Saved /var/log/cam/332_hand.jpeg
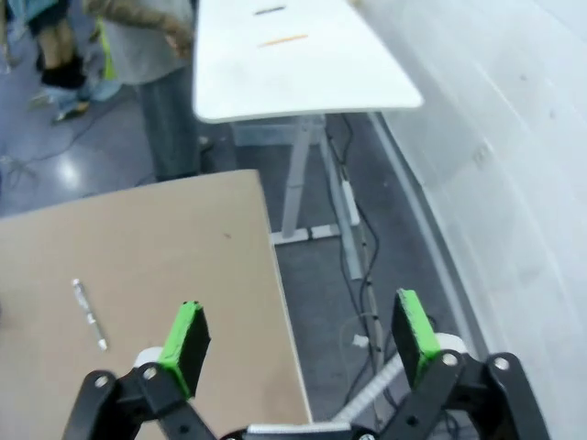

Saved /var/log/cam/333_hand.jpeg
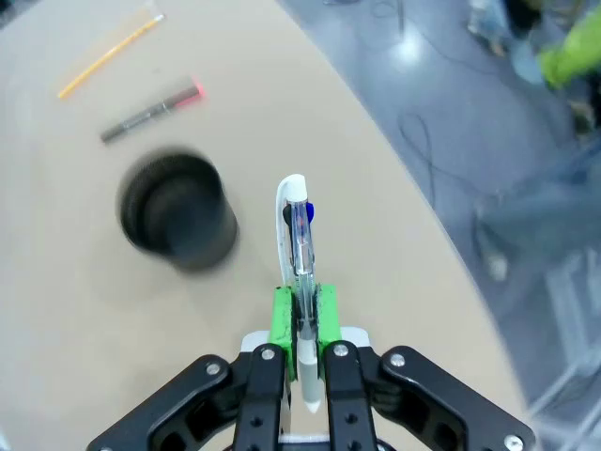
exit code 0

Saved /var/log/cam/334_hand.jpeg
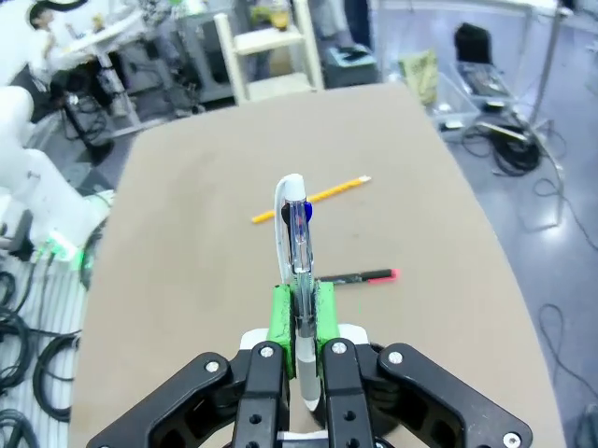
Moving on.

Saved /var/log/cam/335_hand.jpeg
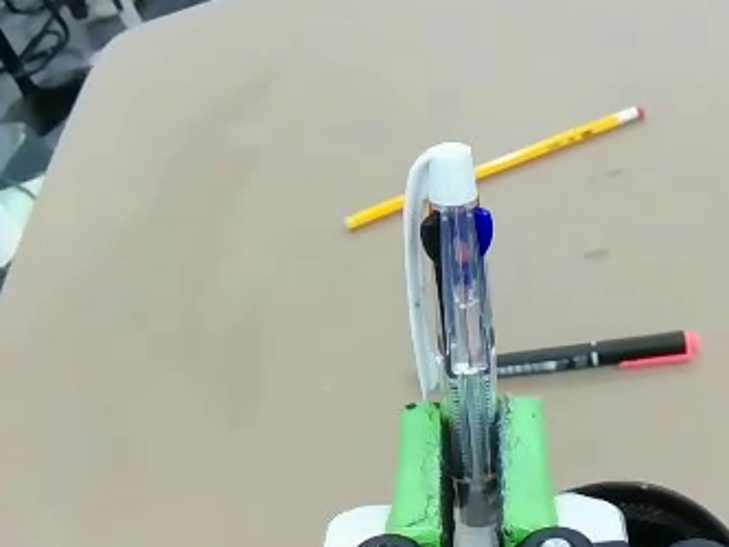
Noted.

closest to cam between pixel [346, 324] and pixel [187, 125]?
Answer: Pixel [346, 324] is nearer.
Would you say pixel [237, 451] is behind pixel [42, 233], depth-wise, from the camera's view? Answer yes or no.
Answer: no
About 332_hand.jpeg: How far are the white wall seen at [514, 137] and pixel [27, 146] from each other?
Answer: They're about 2.793 metres apart.
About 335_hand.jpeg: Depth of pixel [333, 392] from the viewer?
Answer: About 0.394 metres.
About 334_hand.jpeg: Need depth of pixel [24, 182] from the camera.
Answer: 0.499 metres or so.
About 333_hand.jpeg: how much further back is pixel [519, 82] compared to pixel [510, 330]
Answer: It's 0.256 metres deeper.
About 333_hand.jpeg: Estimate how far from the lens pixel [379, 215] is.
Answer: The camera is 0.345 metres from pixel [379, 215].
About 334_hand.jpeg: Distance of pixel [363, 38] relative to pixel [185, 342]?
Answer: Roughly 2.377 metres.
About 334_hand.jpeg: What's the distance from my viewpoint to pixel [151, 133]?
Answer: 0.669 metres.
